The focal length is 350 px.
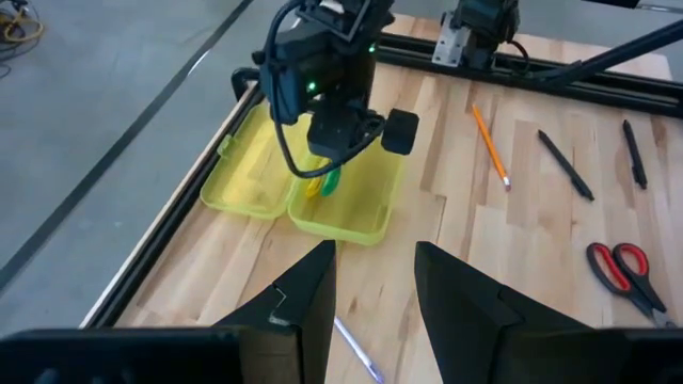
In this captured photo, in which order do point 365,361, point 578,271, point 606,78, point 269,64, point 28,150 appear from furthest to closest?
point 28,150 → point 606,78 → point 578,271 → point 365,361 → point 269,64

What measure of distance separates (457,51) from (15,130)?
7.423ft

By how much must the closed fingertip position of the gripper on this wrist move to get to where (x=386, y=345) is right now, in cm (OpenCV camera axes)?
(4.0, 15.8, 29.7)

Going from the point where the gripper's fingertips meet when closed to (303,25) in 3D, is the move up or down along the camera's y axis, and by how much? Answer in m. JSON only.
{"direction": "up", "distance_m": 0.179}

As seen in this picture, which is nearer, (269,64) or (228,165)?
(269,64)

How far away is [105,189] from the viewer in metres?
1.586

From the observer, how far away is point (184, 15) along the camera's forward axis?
2343 mm

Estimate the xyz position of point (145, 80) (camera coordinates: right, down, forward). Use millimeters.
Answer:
(-1157, -668, 1994)

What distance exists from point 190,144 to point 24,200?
2.519ft

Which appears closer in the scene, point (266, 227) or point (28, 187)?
point (266, 227)

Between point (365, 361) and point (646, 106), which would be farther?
point (646, 106)

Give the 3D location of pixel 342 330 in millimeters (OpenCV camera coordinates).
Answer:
(-3, 162, 414)

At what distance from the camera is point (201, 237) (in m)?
0.491

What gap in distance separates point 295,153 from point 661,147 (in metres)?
0.596

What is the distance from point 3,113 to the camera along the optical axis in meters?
1.873

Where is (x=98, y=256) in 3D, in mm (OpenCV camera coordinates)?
(-1010, 252, 1406)

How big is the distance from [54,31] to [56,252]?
5.737 ft

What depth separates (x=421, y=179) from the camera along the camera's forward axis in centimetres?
53.6

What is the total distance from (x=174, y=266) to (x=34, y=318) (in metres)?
1.278

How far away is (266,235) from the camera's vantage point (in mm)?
490

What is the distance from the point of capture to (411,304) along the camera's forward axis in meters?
0.432

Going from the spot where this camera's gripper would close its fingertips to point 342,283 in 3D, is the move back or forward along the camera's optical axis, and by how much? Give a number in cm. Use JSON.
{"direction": "forward", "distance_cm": 34.0}

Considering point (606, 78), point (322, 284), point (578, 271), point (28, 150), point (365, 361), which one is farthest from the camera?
point (28, 150)

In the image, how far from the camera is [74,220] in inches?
59.13

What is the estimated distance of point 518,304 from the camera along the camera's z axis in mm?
66

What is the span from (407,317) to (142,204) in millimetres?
1486

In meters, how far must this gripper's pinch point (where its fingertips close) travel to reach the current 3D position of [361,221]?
0.390
